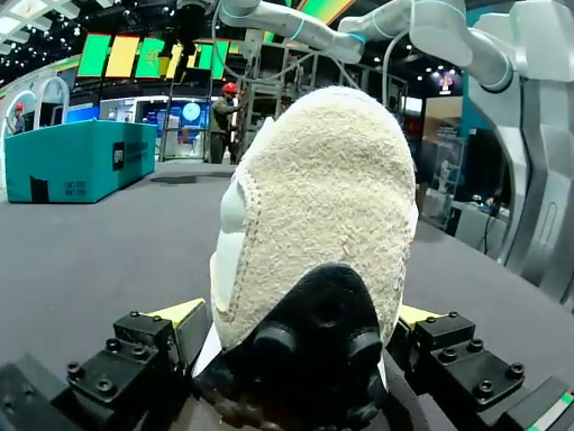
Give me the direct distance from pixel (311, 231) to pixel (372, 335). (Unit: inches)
Straight line: 1.3 inches.
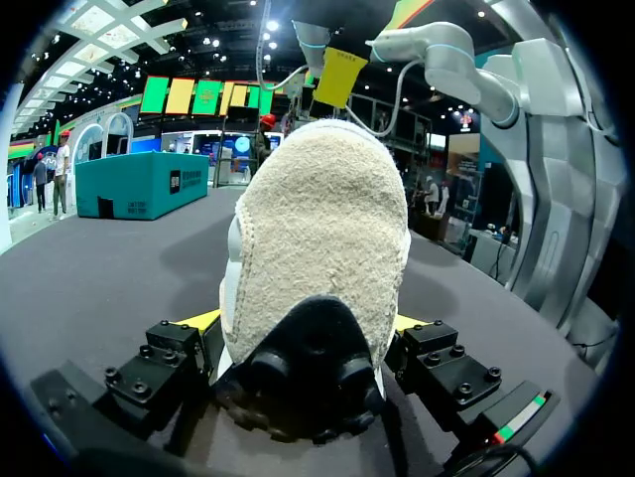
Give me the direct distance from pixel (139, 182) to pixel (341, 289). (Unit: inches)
Straight line: 17.5 inches.
